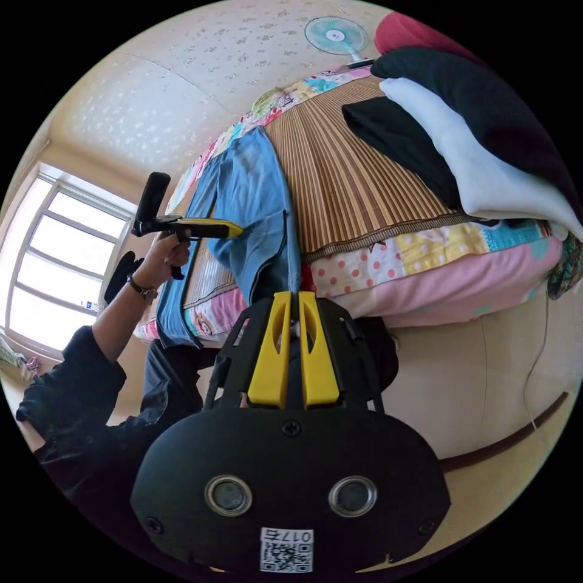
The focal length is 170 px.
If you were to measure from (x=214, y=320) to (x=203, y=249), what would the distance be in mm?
239

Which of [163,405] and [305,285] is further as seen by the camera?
[163,405]

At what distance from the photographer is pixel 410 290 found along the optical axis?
0.164 metres

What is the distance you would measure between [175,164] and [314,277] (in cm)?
228.2

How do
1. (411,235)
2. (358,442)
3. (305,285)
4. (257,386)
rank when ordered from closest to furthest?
(358,442), (257,386), (411,235), (305,285)

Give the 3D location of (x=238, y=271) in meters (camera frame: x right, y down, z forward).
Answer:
(-0.084, -0.041, 0.256)

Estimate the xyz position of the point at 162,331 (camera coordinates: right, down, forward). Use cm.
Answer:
(-47.3, 12.3, 50.7)

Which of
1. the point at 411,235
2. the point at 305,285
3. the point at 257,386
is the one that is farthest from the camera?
the point at 305,285

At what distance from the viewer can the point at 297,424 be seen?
0.150 ft

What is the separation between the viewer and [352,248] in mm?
190

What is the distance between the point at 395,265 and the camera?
165 millimetres

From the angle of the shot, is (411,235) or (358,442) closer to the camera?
(358,442)

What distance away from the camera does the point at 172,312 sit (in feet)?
1.431

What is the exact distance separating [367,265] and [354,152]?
21.8 centimetres

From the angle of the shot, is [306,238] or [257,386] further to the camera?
[306,238]

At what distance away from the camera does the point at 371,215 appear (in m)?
0.183

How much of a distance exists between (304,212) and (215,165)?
802 millimetres

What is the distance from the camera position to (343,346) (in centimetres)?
7.8

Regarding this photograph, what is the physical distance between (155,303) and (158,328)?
193 mm

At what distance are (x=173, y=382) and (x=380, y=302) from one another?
0.663 meters

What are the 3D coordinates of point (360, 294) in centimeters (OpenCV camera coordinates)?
(7.9, -0.4, 18.8)

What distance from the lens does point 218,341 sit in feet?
1.292

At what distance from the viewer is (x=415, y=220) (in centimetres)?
15.4
